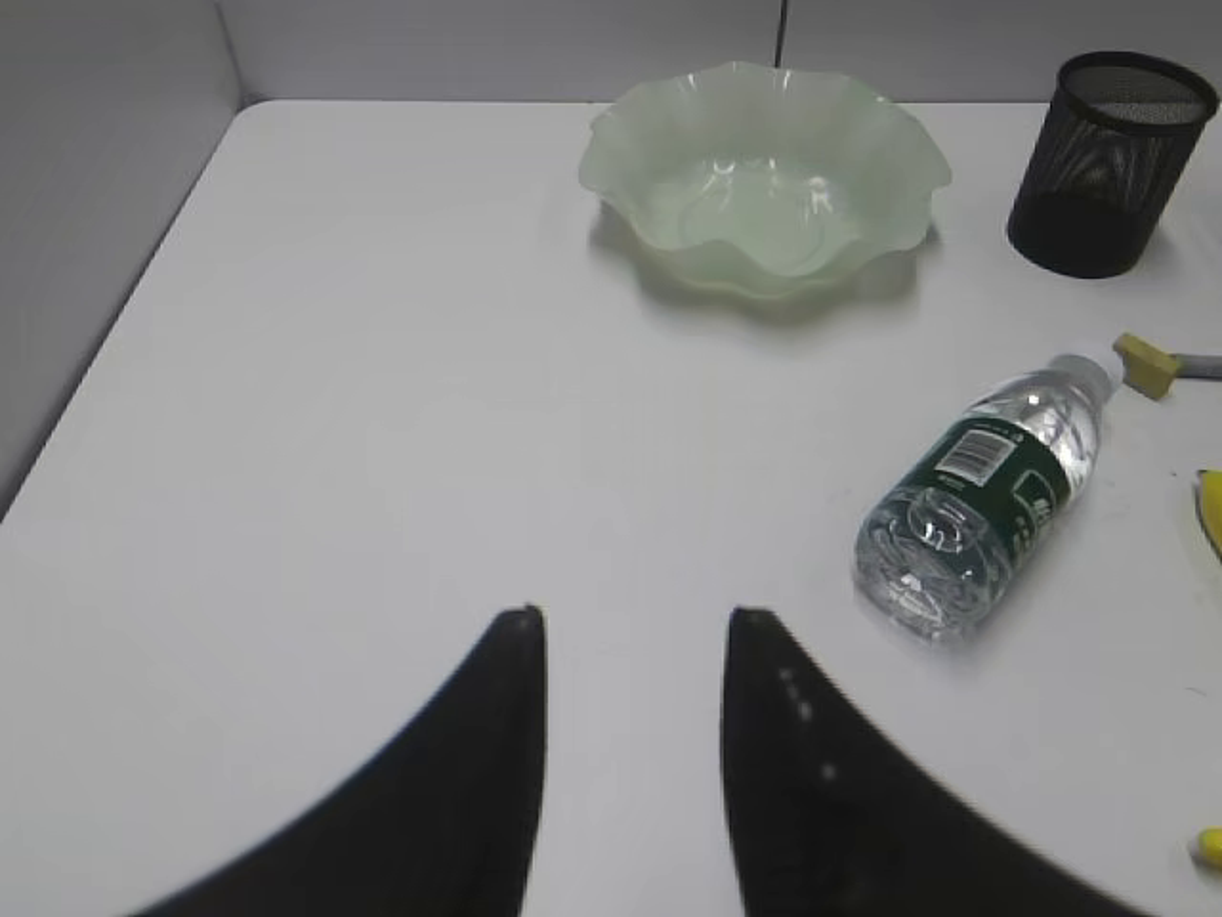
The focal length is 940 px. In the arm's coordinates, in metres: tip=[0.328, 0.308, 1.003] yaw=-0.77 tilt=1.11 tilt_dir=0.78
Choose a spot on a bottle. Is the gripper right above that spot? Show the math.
Bottle: at (951, 533)
Going straight down, the gripper lands: below the picture
Gap right in the picture ≈ 0.135 m
Gap up in the picture ≈ 0.161 m
Picture right, in the arm's axes = (cos(yaw), sin(yaw)) = (cos(-0.77), sin(-0.77)) = (0.718, -0.696)
Picture up, in the arm's axes = (-sin(yaw), cos(yaw)) = (0.696, 0.718)
Move = gap right × picture right + gap up × picture up = 0.135 × (0.718, -0.696) + 0.161 × (0.696, 0.718) = (0.209, 0.022) m
New position = tip + move = (0.328, 0.308) + (0.209, 0.022) = (0.537, 0.330) m
Length of the move = √(0.209² + 0.022²) = 0.210 m
Lined up (within 0.02 m)? 0.210 ≥ 0.02, so no
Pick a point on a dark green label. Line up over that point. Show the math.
Dark green label: at (990, 463)
Going straight down, the gripper lands: below the picture
Gap right in the picture ≈ 0.158 m
Gap up in the picture ≈ 0.193 m
Picture right, in the arm's axes = (cos(yaw), sin(yaw)) = (cos(-0.77), sin(-0.77)) = (0.718, -0.696)
Picture up, in the arm's axes = (-sin(yaw), cos(yaw)) = (0.696, 0.718)
Move = gap right × picture right + gap up × picture up = 0.158 × (0.718, -0.696) + 0.193 × (0.696, 0.718) = (0.248, 0.029) m
New position = tip + move = (0.328, 0.308) + (0.248, 0.029) = (0.576, 0.337) m
Length of the move = √(0.248² + 0.029²) = 0.250 m
Lined up already (within 0.02 m)? 0.250 ≥ 0.02, so no
